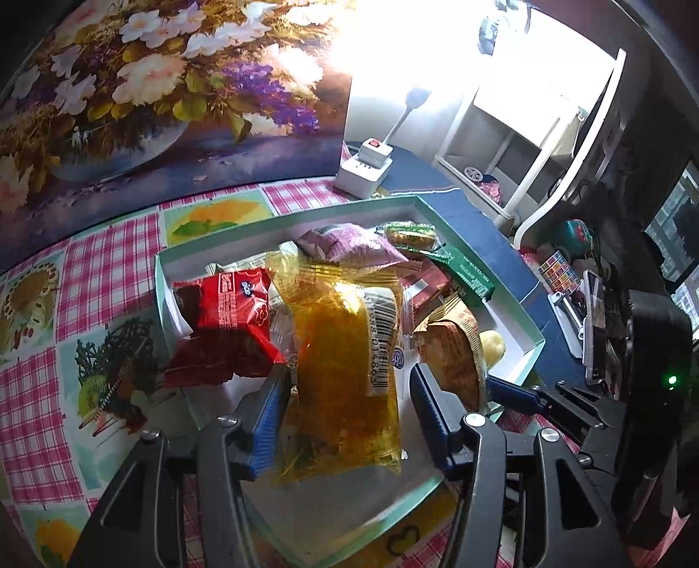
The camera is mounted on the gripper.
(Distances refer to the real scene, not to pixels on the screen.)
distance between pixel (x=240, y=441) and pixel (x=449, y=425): 6.5 cm.
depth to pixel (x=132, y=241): 19.3 cm.
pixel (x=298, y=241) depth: 23.4 cm.
